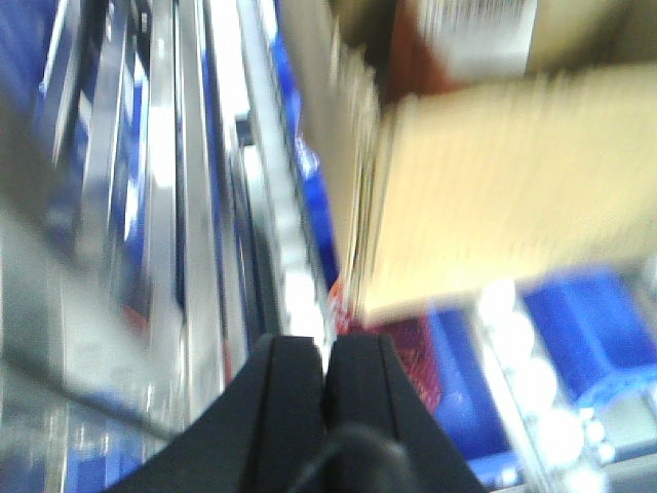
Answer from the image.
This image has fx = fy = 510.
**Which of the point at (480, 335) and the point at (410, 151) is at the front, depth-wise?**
the point at (410, 151)

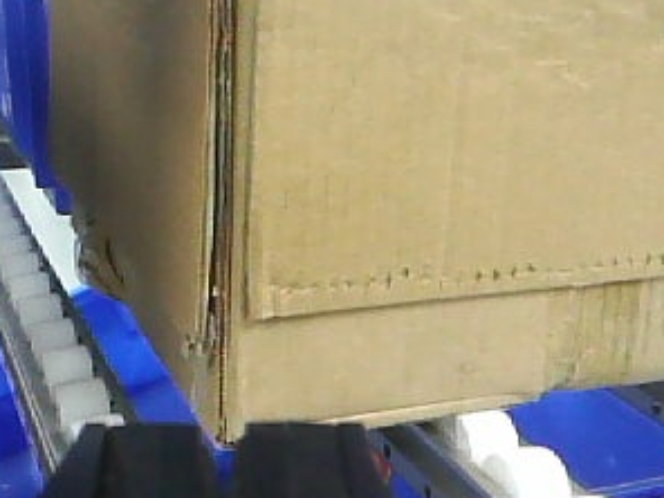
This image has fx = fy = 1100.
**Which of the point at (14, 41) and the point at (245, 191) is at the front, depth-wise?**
the point at (245, 191)

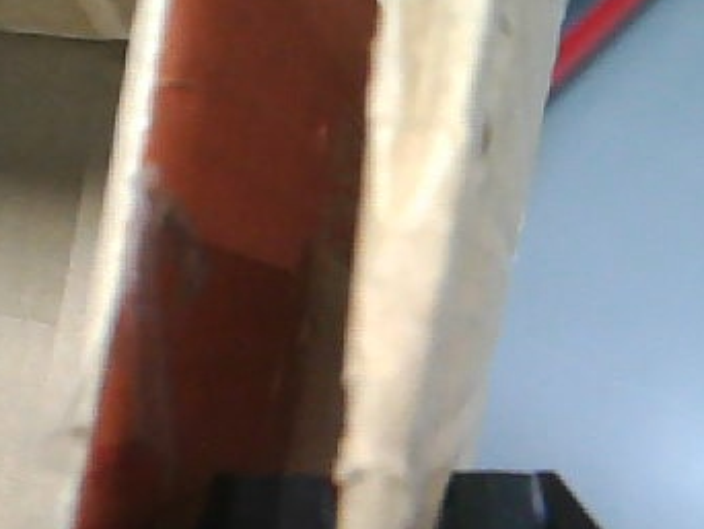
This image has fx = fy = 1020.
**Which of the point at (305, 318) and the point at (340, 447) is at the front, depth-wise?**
the point at (340, 447)

